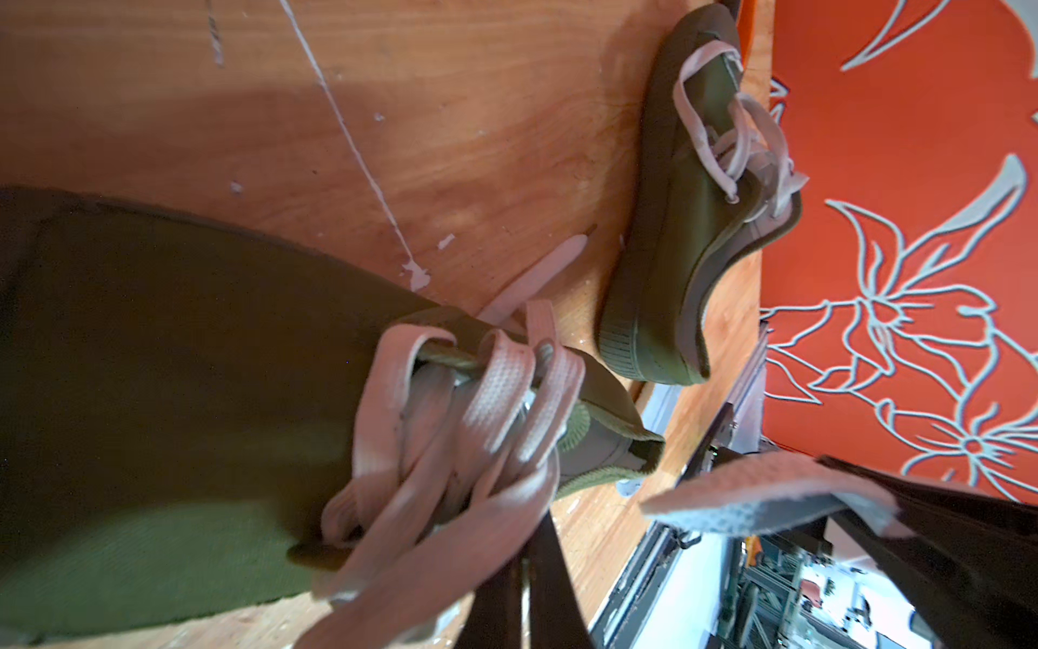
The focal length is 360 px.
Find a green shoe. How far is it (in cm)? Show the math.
Location: (719, 187)
Edge pixels: (676, 383), (741, 67)
Size in pixels = sqrt((741 - 676)^2 + (383 - 67)^2) = 323 px
True size: about 22.2 cm
Depth = focal length * true size / size in pixels = 360 * 22.2 / 323 = 24.7 cm
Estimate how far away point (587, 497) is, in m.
0.296
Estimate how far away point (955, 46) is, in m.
0.412
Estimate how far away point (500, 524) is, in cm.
7.9
